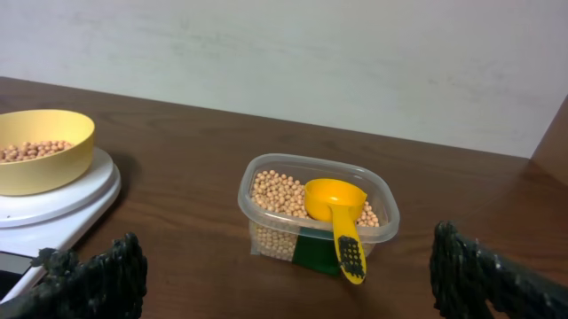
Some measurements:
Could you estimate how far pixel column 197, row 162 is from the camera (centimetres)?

43.5 cm.

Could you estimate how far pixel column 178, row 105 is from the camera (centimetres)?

60.6 cm.

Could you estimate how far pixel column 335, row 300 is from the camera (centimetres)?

27.0 cm.

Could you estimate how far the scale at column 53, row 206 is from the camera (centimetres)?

27.3 cm.

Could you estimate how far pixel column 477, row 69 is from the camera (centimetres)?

56.2 cm.

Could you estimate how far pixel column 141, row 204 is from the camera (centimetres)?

34.3 cm.

